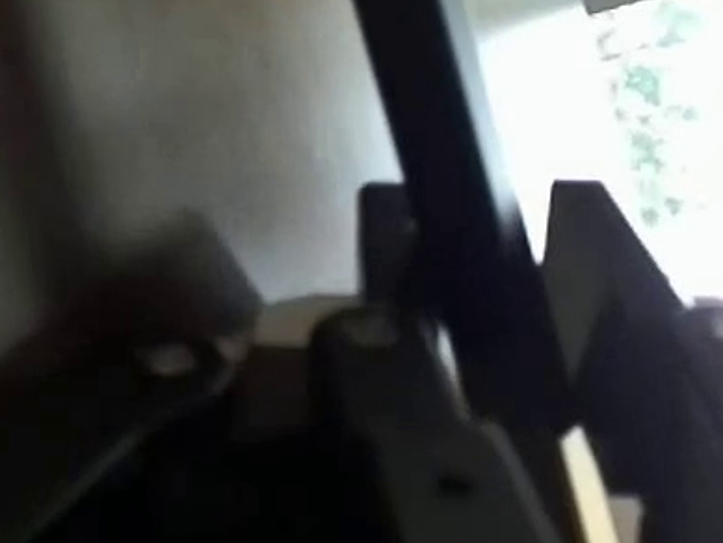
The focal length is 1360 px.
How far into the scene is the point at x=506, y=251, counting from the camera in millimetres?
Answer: 161
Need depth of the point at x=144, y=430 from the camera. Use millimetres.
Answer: 112
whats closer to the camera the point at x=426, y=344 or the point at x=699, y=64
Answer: point at x=426, y=344
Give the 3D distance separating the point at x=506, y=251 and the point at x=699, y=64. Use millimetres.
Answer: 2814
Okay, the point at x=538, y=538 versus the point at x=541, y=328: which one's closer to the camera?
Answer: point at x=538, y=538
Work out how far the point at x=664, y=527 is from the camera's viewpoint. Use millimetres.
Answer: 136
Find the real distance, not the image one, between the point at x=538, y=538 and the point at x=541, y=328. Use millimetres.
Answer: 68
